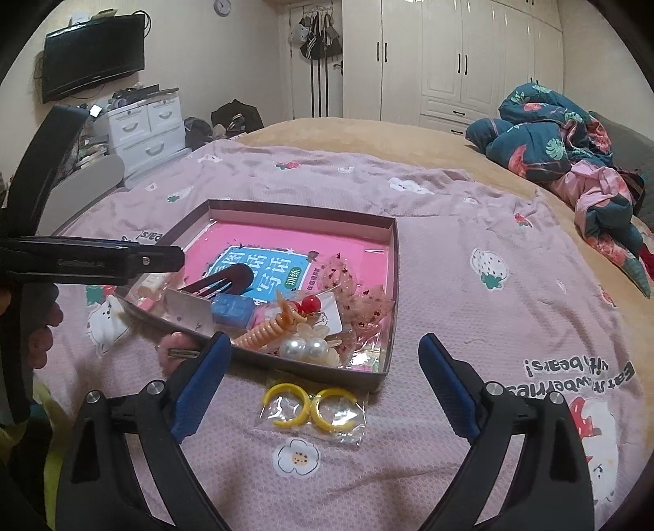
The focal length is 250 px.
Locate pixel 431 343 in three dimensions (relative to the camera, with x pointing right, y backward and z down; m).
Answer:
(0.046, -0.098, 0.032)

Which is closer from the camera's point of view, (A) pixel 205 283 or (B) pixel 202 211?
(A) pixel 205 283

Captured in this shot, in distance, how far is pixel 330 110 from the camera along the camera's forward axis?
273.0 centimetres

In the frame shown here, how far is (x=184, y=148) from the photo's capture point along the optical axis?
4.419ft

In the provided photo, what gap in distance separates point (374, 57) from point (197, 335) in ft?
8.92

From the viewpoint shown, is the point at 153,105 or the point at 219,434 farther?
the point at 153,105

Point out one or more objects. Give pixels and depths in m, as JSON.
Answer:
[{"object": "pink blanket", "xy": [470, 326], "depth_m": 0.223}]

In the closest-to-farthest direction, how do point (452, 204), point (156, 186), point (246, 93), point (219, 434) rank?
point (219, 434)
point (452, 204)
point (156, 186)
point (246, 93)

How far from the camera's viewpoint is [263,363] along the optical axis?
187 mm

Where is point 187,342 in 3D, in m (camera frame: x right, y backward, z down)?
(-0.118, -0.186, 0.064)

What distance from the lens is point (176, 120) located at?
3.928ft

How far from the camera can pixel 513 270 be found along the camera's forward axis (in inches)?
10.86

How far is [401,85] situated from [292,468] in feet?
8.91

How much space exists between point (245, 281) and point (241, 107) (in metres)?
2.34

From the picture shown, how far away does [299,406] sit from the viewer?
0.573ft

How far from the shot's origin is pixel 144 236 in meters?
0.36

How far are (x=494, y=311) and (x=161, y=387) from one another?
0.30m

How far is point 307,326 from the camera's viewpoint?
0.20 meters
